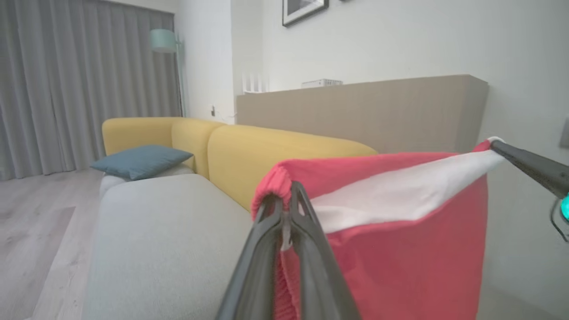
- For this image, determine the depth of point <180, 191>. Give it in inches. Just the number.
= 44.2
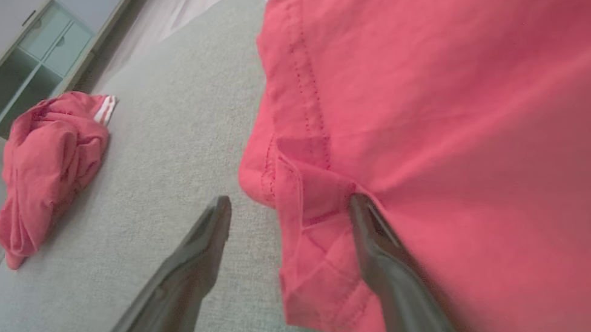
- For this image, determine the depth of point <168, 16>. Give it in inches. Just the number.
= 75.2
